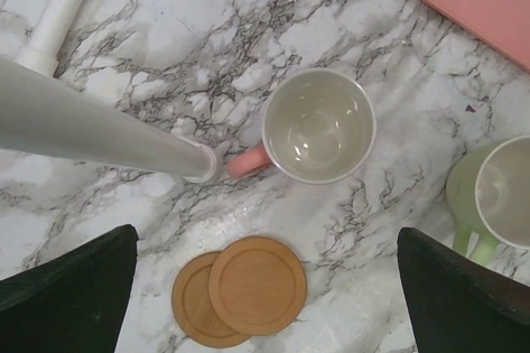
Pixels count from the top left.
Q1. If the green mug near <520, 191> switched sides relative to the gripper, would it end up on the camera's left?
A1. Yes

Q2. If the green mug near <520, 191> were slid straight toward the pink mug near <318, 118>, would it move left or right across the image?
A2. Left

